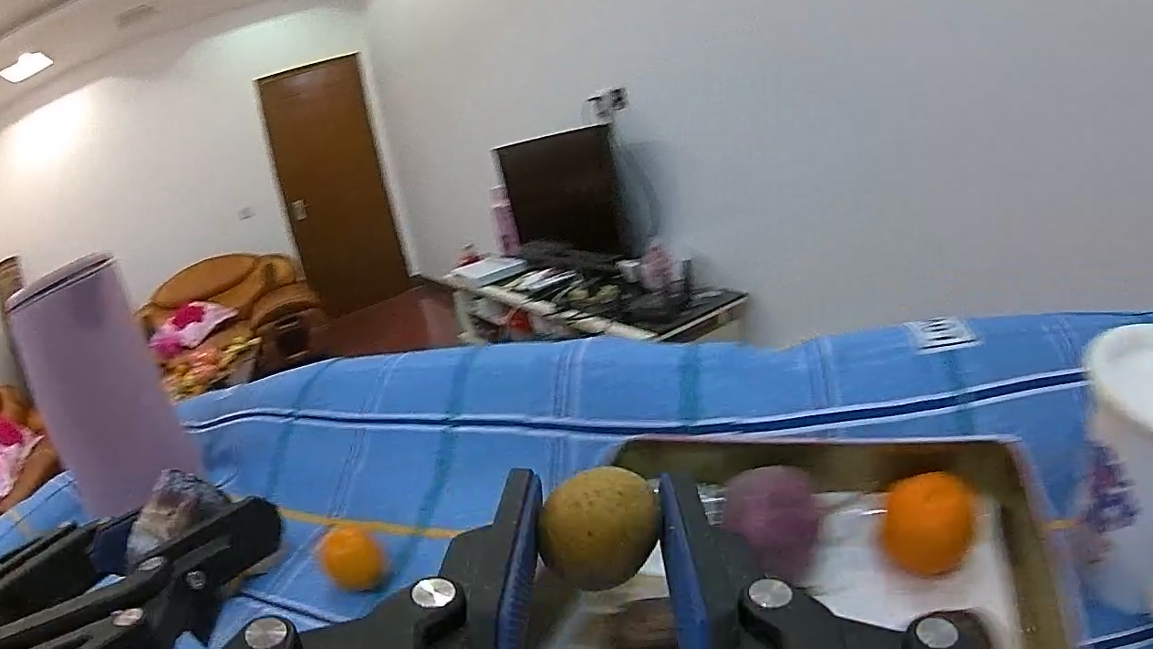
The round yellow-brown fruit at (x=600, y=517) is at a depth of 4.2 inches.
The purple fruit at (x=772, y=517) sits 8.2 inches from the camera.
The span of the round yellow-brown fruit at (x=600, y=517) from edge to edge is 0.9 inches.
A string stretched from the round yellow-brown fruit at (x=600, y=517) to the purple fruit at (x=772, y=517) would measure 5.0 inches.
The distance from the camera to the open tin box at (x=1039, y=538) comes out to 6.3 inches.
